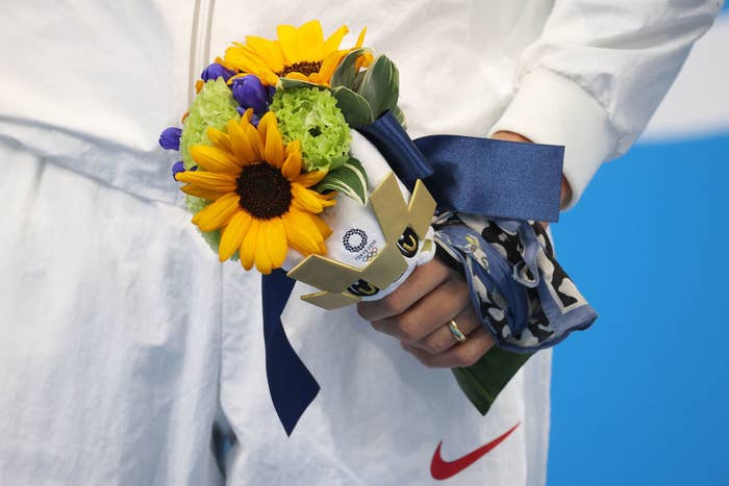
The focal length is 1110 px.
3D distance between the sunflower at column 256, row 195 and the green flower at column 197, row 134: 2.1 inches
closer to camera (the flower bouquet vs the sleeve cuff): the flower bouquet
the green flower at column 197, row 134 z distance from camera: 26.5 inches
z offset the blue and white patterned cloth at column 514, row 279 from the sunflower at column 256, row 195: 4.1 inches
